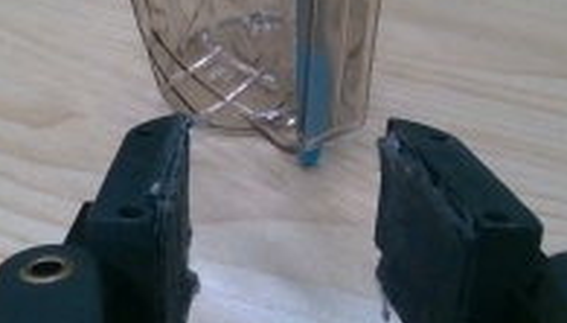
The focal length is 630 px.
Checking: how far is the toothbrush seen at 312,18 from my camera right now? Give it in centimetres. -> 14.9 cm
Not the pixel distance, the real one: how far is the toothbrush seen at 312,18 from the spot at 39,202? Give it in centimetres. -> 11.3 cm
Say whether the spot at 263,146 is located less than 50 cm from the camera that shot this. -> yes
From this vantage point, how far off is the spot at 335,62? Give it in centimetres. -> 16.2 cm
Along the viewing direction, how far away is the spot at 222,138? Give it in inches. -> 8.6 in
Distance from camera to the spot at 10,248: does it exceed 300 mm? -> no
